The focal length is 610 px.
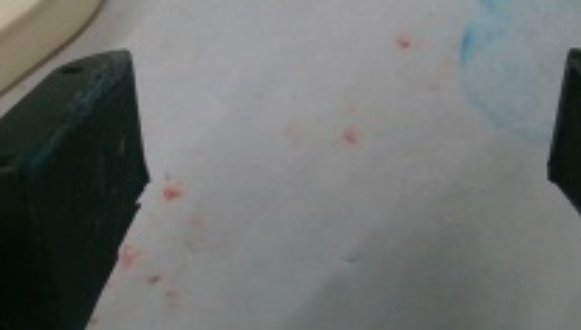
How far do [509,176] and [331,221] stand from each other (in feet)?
0.13

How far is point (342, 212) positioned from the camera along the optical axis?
0.14 meters

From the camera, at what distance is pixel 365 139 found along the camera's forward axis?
0.14m

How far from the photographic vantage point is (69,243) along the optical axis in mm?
83

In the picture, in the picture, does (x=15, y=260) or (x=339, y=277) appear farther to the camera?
(x=339, y=277)

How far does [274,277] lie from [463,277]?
4.0cm

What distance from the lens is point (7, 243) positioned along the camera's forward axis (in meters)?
0.08

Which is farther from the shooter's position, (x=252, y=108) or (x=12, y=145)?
(x=252, y=108)

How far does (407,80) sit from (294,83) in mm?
29

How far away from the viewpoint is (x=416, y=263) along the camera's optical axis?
0.422 feet

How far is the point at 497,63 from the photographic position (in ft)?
0.47

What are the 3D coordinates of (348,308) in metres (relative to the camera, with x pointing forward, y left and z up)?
(0.129, -0.012, -0.030)

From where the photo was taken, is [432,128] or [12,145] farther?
[432,128]

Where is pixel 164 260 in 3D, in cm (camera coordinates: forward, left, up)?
(14.4, 2.9, -2.2)

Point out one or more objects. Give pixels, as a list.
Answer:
- faint blue ring (542, 52)

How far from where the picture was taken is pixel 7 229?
7.6 cm

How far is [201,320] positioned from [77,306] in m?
0.05

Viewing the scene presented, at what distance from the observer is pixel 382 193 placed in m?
0.14
